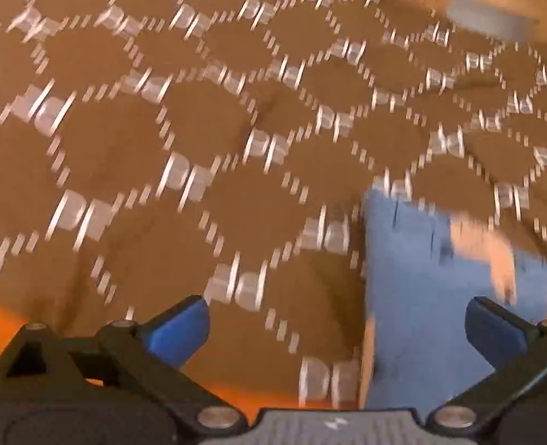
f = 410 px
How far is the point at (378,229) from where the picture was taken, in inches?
8.8 inches.

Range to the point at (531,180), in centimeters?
27.8 centimeters.

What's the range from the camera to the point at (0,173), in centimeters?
17.6 centimeters.

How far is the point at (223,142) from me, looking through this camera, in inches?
10.5 inches.

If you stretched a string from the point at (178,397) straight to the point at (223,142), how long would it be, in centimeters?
21.6 centimeters.

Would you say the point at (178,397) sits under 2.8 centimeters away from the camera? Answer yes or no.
No.

